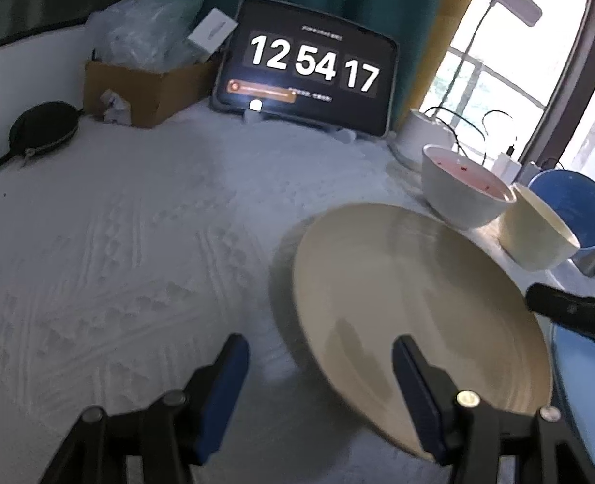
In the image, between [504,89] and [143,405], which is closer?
[143,405]

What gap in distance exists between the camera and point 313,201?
0.804 feet

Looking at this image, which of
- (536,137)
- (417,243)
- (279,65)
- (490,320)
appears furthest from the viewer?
(536,137)

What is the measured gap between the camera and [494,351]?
0.16 meters

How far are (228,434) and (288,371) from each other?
0.136 ft

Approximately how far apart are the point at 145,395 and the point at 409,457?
0.12m

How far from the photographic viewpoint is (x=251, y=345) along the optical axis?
13.5 cm

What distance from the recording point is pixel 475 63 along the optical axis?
1.45m

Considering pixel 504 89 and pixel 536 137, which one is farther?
pixel 504 89

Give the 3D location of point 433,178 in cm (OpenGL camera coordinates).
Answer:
(13.5, 6.6, -27.1)

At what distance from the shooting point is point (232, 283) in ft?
0.53

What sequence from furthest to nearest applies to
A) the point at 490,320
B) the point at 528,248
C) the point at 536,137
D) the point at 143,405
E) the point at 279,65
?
the point at 536,137 → the point at 279,65 → the point at 528,248 → the point at 490,320 → the point at 143,405

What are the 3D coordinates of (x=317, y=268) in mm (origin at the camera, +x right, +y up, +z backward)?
(12, -15, -170)

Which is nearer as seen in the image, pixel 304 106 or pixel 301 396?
pixel 301 396

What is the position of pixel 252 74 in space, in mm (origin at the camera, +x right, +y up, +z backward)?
(-61, 216, -338)

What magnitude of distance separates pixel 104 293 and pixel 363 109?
0.39m

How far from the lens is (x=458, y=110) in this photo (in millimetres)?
1700

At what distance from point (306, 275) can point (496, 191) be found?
0.29m

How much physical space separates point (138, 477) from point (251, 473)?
0.05 meters

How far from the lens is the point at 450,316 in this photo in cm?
18.1

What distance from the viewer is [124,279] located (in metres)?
0.14

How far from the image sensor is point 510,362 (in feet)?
0.50

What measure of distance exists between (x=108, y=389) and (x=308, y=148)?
0.984ft
